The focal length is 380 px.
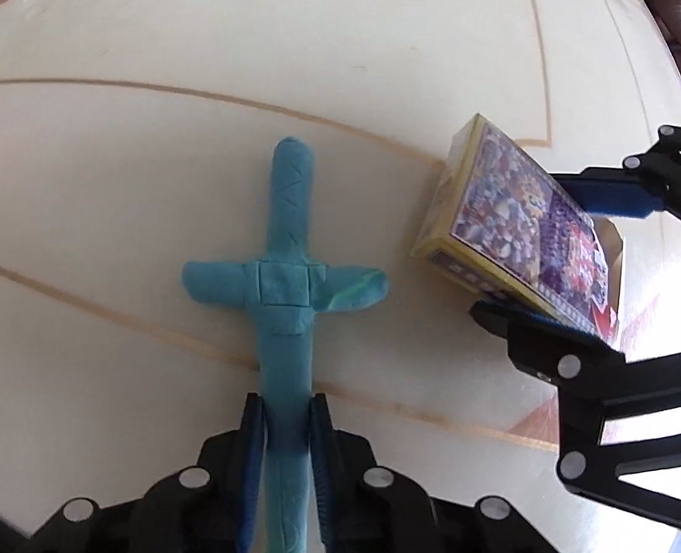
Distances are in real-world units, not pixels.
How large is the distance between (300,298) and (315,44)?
0.124 m

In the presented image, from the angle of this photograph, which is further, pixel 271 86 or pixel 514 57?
pixel 514 57

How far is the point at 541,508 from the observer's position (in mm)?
132

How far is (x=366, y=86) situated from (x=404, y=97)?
0.058 feet

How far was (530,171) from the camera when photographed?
127 millimetres

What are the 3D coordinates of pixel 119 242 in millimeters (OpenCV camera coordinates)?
(-83, -15, 126)

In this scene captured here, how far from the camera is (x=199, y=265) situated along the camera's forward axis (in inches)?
4.61

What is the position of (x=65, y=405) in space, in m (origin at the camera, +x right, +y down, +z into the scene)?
(-0.105, 0.048, 0.111)

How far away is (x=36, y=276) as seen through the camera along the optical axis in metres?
0.118

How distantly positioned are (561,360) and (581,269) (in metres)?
0.040

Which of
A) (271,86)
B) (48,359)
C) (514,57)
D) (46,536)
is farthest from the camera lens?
(514,57)

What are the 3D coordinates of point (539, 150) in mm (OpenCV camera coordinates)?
(100, -63, 163)

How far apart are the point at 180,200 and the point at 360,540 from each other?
0.126 meters

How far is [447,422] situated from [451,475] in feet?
0.073

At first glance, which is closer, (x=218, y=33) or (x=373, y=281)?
(x=373, y=281)

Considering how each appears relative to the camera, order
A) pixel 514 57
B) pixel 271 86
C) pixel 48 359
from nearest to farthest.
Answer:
1. pixel 48 359
2. pixel 271 86
3. pixel 514 57

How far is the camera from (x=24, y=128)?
12.9 centimetres

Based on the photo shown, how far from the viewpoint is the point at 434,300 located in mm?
140

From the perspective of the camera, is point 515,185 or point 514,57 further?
point 514,57

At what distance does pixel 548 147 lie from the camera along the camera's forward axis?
165 millimetres

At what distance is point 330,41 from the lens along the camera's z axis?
15.7 cm

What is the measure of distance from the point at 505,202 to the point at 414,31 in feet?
0.376

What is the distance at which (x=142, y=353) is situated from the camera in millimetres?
120
